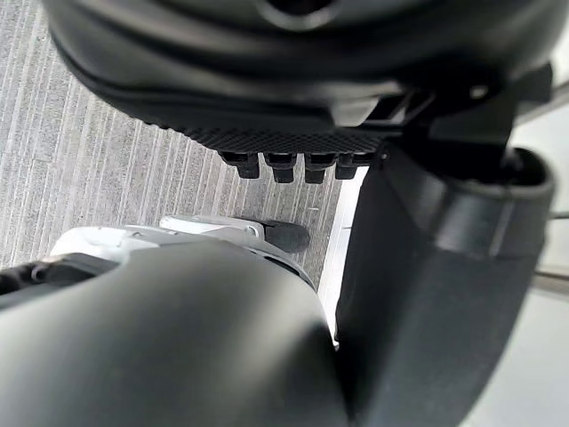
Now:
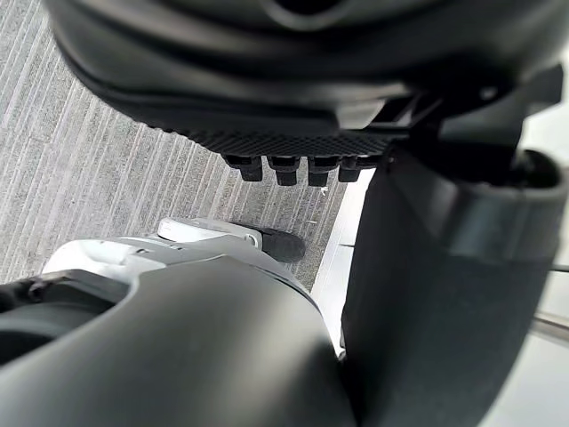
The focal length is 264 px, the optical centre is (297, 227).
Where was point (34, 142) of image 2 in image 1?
[38, 163]
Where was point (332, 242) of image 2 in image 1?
[335, 226]
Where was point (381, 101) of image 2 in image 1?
on the gripper
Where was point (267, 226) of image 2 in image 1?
[269, 218]
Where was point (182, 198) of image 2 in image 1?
[184, 200]
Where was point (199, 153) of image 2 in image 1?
[195, 154]
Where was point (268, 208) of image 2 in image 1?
[268, 201]
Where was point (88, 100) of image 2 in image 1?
[82, 116]
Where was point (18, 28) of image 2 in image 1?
[7, 54]
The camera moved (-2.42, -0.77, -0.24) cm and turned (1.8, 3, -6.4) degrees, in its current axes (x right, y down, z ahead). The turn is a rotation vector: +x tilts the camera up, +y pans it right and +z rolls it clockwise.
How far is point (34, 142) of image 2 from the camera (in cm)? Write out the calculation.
In image 1: (38, 163)
Lens distortion: small
Corrected for the turn = (38, 163) rotated by (-1.8, -3, 6.4) degrees = (21, 138)
Disparity in x = 21 - 34 = -13 px
Pixels from centre = 21 - 297 = -276 px
Depth = (focal length * move right - pixels from centre * move ahead) / disparity = (264 * (-2.42) - (-276) * (-0.24)) / (-13) = (-638.88 - 66.24) / (-13) = -705.12 / (-13) = 54.2 cm
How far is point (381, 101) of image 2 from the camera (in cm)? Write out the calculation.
In image 1: it moves with the camera, so can't triangulate
Depth: about 5.3 cm
